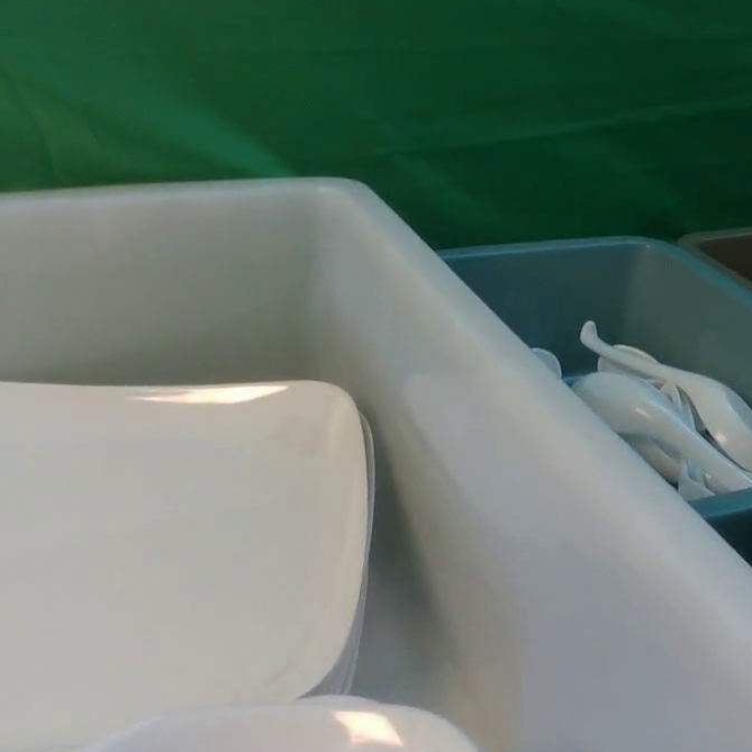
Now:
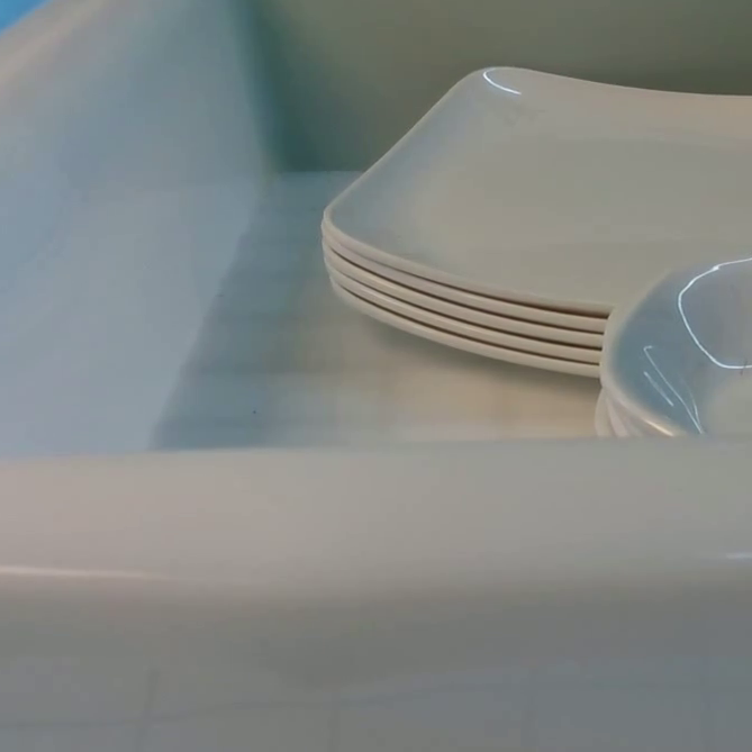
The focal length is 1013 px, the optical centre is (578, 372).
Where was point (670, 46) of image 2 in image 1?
[124, 332]
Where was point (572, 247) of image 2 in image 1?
[0, 631]
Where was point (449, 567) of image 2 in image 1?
out of view
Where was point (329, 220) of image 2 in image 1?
out of view
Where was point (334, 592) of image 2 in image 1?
out of view
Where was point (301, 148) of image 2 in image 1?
out of view
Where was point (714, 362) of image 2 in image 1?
out of view
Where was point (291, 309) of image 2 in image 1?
out of view
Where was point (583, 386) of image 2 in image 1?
out of view
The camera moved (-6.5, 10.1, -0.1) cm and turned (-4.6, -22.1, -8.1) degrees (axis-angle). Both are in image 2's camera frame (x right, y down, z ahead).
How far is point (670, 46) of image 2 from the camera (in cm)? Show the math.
Same point in image 1: (124, 332)
Lens distortion: small
Corrected for the turn = (124, 332) rotated by (4.6, 22.1, 8.1) degrees = (554, 224)
Shift in y = 224 - 46 = 178 px
Pixels from centre = 224 - 372 = -148 px
Depth = (focal length * move down - pixels from centre * move ahead) / shift = (1013 * 10.1 - (-148) * (-0.1)) / 178 = (10231.3 - 14.8) / 178 = 10216.5 / 178 = 57.4 cm
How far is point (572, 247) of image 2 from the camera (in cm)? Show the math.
Same point in image 1: (0, 631)
Lens distortion: small
Corrected for the turn = (0, 631) rotated by (4.6, 22.1, 8.1) degrees = (426, 472)
Shift in y = 472 - 247 = 225 px
Pixels from centre = 472 - 372 = 100 px
Depth = (focal length * move down - pixels from centre * move ahead) / shift = (1013 * 10.1 - 100 * (-0.1)) / 225 = (10231.3 - (-10)) / 225 = 10241.3 / 225 = 45.5 cm
